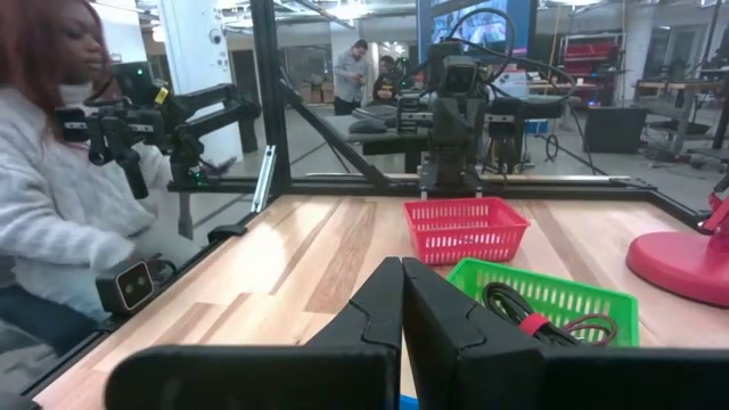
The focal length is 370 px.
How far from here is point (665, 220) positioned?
0.601 meters

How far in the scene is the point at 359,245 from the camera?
562 mm

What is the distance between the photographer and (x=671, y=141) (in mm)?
3269

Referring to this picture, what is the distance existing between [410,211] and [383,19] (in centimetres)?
273.0

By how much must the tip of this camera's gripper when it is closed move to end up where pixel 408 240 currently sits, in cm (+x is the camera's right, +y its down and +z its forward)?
(5.3, 3.3, 46.0)

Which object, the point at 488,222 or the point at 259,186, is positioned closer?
the point at 488,222

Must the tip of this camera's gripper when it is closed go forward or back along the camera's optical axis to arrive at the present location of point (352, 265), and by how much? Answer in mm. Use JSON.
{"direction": "forward", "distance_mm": 393}

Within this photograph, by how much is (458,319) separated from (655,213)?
744 mm

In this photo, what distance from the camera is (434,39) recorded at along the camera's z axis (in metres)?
1.302

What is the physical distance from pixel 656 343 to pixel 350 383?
42.5 centimetres

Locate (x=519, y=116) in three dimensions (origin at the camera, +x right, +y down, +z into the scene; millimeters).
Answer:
(235, -139, 566)

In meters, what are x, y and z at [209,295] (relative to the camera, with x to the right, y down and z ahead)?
(-0.191, 0.107, 0.445)

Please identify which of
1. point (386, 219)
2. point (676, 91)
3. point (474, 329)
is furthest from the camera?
point (676, 91)

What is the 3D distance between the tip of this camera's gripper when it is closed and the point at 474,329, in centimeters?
4.6

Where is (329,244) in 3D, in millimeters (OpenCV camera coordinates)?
(-57, 56, 565)

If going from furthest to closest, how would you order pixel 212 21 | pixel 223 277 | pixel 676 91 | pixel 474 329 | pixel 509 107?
pixel 676 91 > pixel 212 21 > pixel 509 107 > pixel 223 277 > pixel 474 329

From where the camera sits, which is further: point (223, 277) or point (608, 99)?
point (608, 99)

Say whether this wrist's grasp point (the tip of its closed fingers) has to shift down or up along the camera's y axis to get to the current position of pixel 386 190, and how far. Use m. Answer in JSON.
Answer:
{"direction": "up", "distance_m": 0.053}

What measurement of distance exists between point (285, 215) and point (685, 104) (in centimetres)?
392.4

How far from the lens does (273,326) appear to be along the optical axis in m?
0.388

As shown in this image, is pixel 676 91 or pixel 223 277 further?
pixel 676 91

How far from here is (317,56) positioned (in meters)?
3.022

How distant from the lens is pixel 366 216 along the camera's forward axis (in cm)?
66.6

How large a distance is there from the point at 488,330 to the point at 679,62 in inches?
165.60

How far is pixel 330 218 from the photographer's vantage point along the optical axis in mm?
666

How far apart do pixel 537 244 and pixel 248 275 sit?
41.1 cm

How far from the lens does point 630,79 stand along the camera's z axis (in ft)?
10.600
